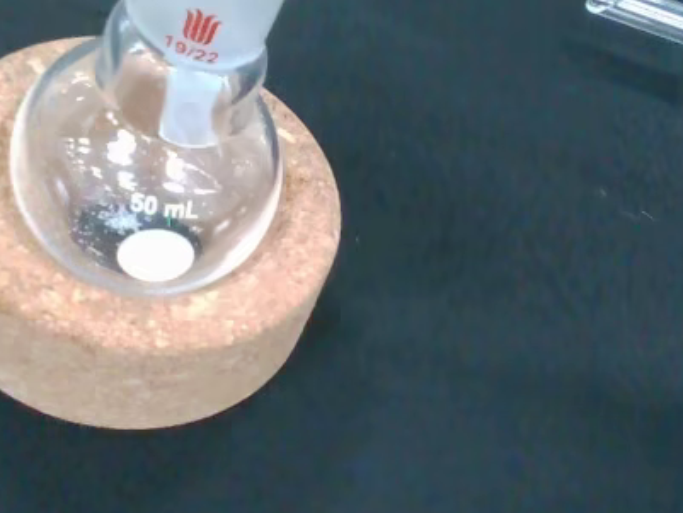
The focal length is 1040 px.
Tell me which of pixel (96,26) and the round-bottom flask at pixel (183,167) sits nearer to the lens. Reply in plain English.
Should be the round-bottom flask at pixel (183,167).
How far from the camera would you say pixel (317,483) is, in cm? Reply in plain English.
About 20.9 centimeters from the camera.
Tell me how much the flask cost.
I can't tell the flask's price from the photo.
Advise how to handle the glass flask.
Gently, holding it by the neck
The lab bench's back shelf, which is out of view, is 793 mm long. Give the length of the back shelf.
The back shelf is 793 mm long.
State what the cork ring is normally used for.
Holding round-bottom flasks upright
